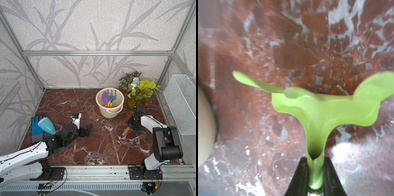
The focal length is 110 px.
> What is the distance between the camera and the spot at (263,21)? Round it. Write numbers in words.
four inches
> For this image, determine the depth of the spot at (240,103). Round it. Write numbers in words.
six inches
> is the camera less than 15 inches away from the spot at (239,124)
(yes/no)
yes
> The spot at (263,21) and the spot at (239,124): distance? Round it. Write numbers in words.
five inches
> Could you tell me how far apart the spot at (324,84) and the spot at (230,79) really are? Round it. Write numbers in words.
four inches
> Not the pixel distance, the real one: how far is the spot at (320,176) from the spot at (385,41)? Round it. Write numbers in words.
four inches
